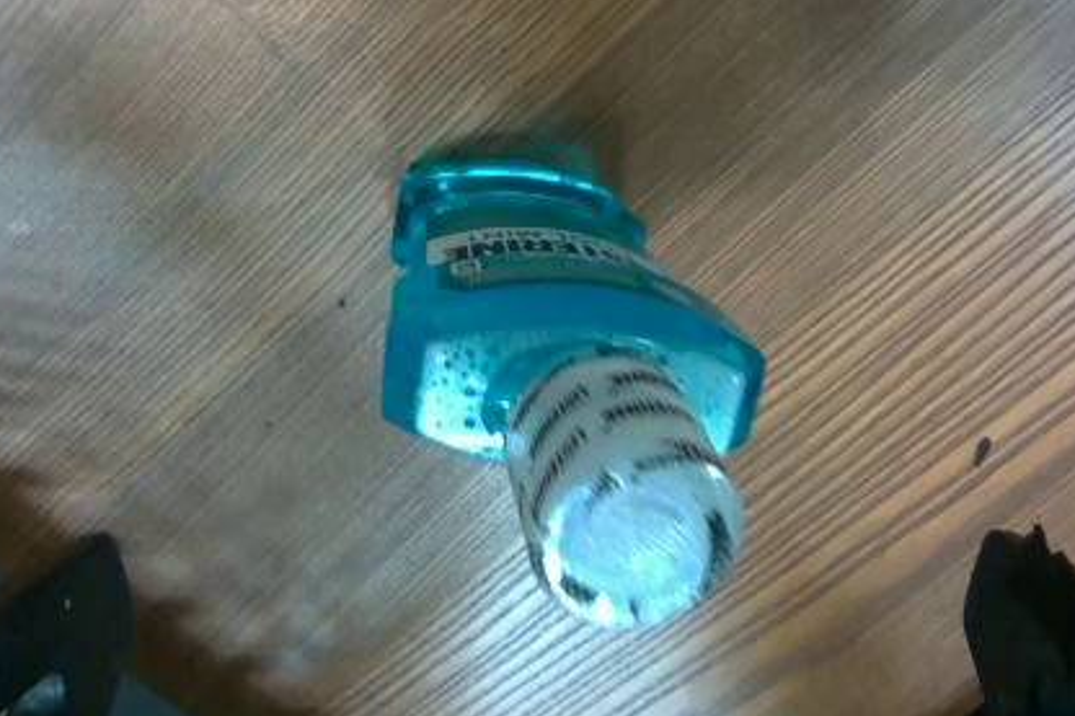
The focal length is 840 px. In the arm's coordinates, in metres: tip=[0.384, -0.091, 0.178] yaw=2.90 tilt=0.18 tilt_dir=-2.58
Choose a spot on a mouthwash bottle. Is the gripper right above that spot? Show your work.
Mouthwash bottle: pixel (569, 368)
Spot straight below the gripper: (520, 449)
Error right in the picture ≈ 0.009 m
Error up in the picture ≈ 0.006 m
Picture right, in the arm's axes = (cos(yaw), sin(yaw)) = (cos(2.90), sin(2.90)) = (-0.971, 0.239)
Picture up, in the arm's axes = (-sin(yaw), cos(yaw)) = (-0.239, -0.971)
Move = error right × picture right + error up × picture up = 0.009 × (-0.971, 0.239) + 0.006 × (-0.239, -0.971) = (-0.010, -0.004) m
Goal = tip + move = (0.384, -0.091) + (-0.010, -0.004) = (0.374, -0.095) m
Length of the move = √((-0.010)² + (-0.004)²) = 0.011 m
Lined up (within 0.02 m)? 0.011 < 0.02, so yes
